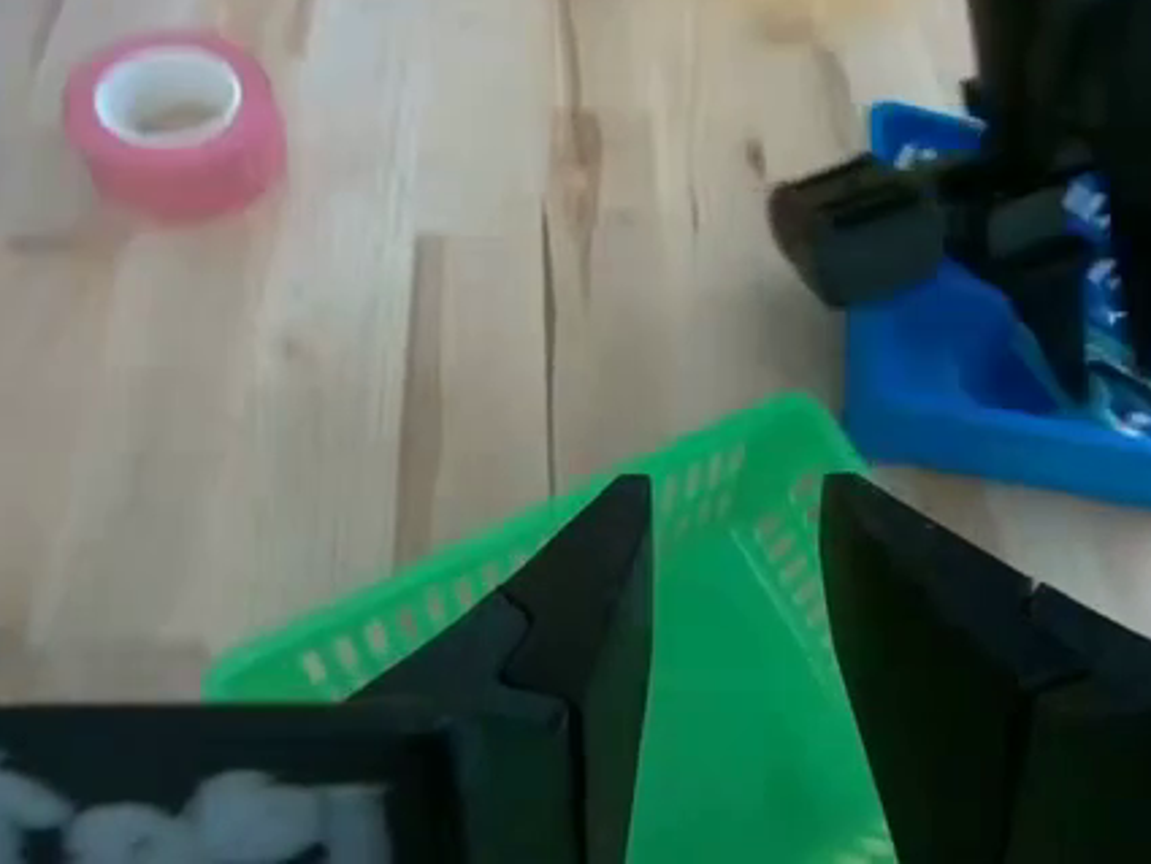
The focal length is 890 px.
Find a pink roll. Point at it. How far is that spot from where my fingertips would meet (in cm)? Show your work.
Where the fingertips would meet: at (759, 523), depth ≈ 10.9 cm
Pink roll: at (185, 155), depth ≈ 27.1 cm
Forward = object depth - fingertip depth = 27.1 - 10.9 = 16.2 cm
Right of the fingertips ≈ -16.0 cm
Down from the fingertips ≈ -8.5 cm
Distance = √(forward² + right² + down²) = √(16.2² + (-16.0)² + (-8.5)²) = 24.3 cm
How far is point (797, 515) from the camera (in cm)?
24.2
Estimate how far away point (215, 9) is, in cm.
33.4
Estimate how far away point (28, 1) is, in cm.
31.9
